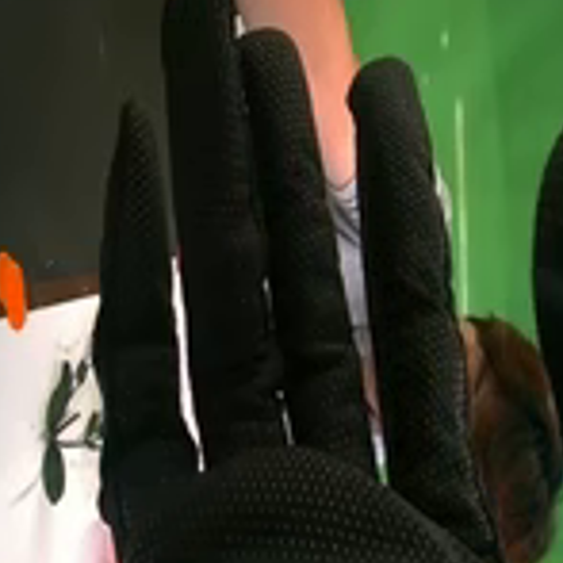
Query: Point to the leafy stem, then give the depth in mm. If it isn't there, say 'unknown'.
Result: <55, 430>, 210 mm
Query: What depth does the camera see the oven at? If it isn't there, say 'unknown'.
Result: unknown
